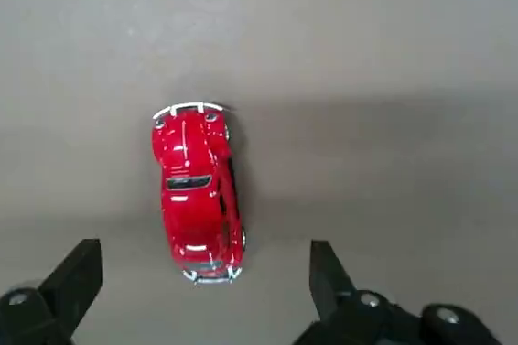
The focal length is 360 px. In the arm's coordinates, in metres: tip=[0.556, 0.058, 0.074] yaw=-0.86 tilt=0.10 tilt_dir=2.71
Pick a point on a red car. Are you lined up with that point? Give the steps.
Red car: at (205, 232)
Where the gripper would land: (219, 209)
Gap right in the image ≈ -0.009 m
Gap up in the image ≈ -0.013 m
Image right, in the arm's axes = (cos(yaw), sin(yaw)) = (cos(-0.86), sin(-0.86)) = (0.652, -0.758)
Image up, in the arm's axes = (-sin(yaw), cos(yaw)) = (0.758, 0.652)
Move = gap right × image right + gap up × image up = -0.009 × (0.652, -0.758) + (-0.013) × (0.758, 0.652) = (-0.016, -0.002) m
New position = tip + move = (0.556, 0.058) + (-0.016, -0.002) = (0.540, 0.056) m
Length of the move = √((-0.016)² + (-0.002)²) = 0.016 m
Lined up (within 0.02 m)? 0.016 < 0.02, so yes
